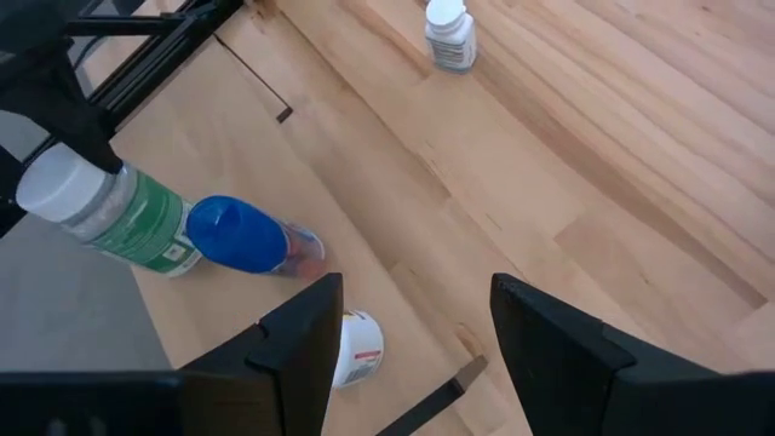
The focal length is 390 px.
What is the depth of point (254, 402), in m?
0.050
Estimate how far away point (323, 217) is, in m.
0.317
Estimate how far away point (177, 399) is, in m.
0.035
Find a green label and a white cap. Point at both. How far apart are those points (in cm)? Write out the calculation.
Green label: pixel (143, 237), depth ≈ 28.1 cm
White cap: pixel (61, 183), depth ≈ 23.2 cm
Difference across the image ≈ 4.0 cm
Depth difference = 28.1 - 23.2 = 4.9 cm
Straight-line distance = √(difference across the image² + depth difference²) = √(4.0² + 4.9²) = 6.3 cm
